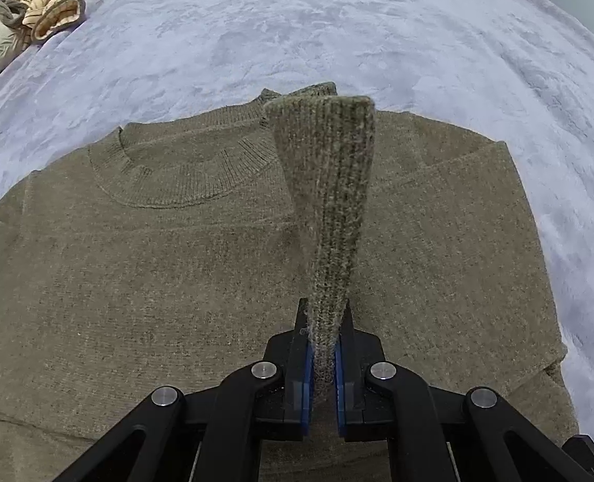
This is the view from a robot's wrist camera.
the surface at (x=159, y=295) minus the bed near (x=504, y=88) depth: -83 millimetres
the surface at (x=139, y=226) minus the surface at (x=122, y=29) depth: -175 millimetres
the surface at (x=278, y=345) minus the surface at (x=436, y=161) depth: -94 millimetres
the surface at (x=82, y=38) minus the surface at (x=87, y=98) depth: 105 millimetres
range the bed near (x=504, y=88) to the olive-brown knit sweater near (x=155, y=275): 338 millimetres
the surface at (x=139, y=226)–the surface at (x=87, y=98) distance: 220 millimetres
